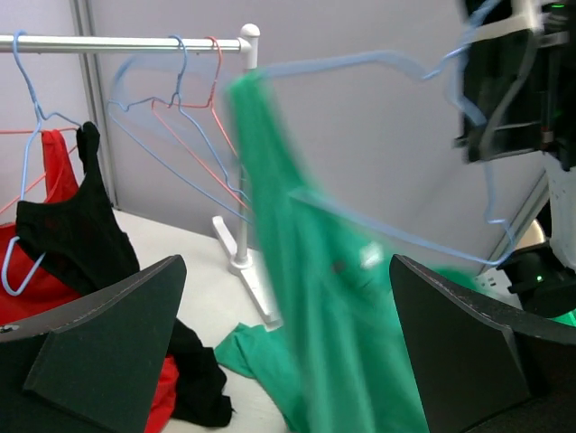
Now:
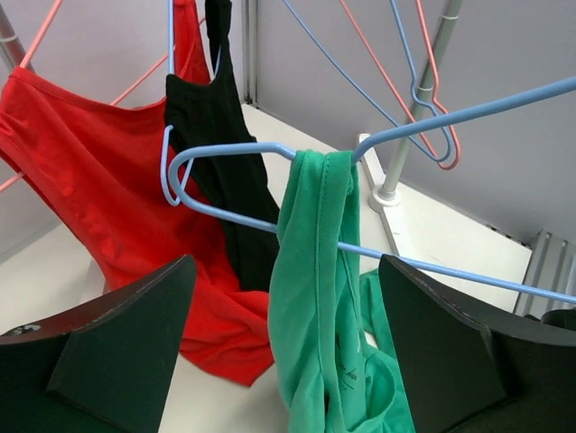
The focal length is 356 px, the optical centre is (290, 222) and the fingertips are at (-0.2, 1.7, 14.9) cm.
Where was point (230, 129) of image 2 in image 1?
[94, 230]
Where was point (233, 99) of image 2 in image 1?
[102, 205]
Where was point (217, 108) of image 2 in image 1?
[75, 216]
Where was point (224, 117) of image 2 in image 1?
[86, 221]
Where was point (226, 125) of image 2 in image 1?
[88, 227]
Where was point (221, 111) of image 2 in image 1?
[82, 218]
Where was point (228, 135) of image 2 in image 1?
[90, 234]
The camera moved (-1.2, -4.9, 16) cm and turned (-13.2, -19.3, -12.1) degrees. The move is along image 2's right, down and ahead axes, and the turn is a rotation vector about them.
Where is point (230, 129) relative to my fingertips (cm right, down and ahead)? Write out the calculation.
In image 1: (94, 230)
Lens distortion: small, but the shift is too small to rely on once the turn is undone
Estimated depth ~ 36.3 cm
Right of the camera = (x - centre x) * depth / focal length = (230 - 290) * 36.3 / 356 = -6.1 cm
Down from the camera = (y - centre y) * depth / focal length = (129 - 222) * 36.3 / 356 = -9.5 cm
Offset = (right, down, depth) - fingertips = (-6.1, -9.5, 36.3) - (-0.2, 1.7, 14.9) = (-5.9, -11.2, 21.4) cm
Between the fingers? no
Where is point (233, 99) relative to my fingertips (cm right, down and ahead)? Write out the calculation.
In image 1: (102, 205)
Lens distortion: too large to triangulate
Estimated depth ~ 36.6 cm
Right of the camera = (x - centre x) * depth / focal length = (233 - 290) * 36.6 / 356 = -5.9 cm
Down from the camera = (y - centre y) * depth / focal length = (99 - 222) * 36.6 / 356 = -12.6 cm
Offset = (right, down, depth) - fingertips = (-5.9, -12.6, 36.6) - (-0.2, 1.7, 14.9) = (-5.7, -14.3, 21.7) cm
Between the fingers? no
